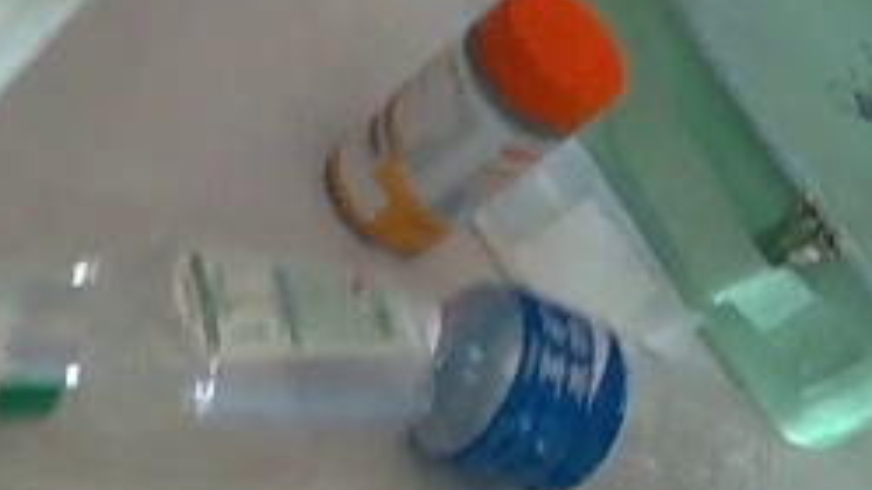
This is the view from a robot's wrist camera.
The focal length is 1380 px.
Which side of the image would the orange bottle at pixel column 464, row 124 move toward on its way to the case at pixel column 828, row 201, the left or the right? right
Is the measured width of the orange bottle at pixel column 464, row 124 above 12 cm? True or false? False.
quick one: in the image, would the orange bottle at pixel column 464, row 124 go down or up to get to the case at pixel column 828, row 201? down
